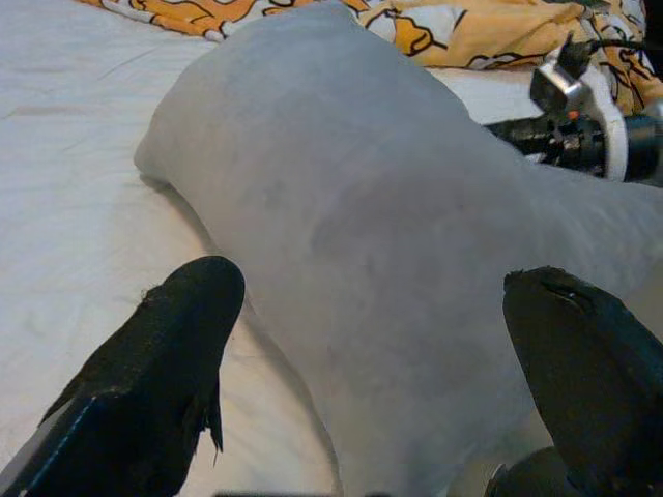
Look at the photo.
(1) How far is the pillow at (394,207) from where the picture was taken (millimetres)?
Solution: 218 millimetres
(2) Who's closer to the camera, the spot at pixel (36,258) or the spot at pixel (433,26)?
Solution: The spot at pixel (36,258)
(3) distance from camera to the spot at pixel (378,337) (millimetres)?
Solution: 212 millimetres
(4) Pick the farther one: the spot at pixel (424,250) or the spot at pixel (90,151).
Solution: The spot at pixel (90,151)
